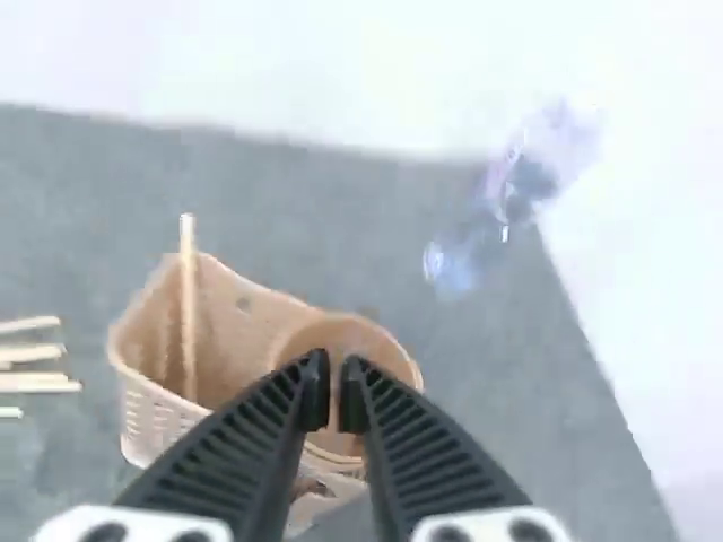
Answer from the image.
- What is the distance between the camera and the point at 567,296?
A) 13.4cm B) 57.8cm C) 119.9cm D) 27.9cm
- B
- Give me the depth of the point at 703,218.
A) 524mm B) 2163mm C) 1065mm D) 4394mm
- A
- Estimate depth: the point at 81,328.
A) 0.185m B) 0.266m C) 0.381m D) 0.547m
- C
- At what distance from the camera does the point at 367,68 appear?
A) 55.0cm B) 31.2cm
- A
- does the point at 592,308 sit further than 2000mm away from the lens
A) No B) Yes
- A
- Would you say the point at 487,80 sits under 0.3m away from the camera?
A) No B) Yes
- A
